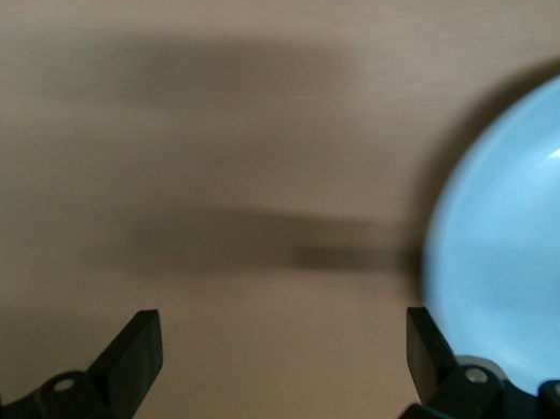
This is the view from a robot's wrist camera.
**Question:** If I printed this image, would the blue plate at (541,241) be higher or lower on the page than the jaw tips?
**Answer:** The blue plate at (541,241) is higher in the image.

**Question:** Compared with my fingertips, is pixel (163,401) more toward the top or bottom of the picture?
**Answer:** Pixel (163,401) is nearer the bottom of the picture than the fingertips.

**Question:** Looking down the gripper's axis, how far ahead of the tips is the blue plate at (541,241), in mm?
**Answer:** About 43 millimeters along the axis.

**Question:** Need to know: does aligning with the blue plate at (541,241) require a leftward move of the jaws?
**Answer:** Nope

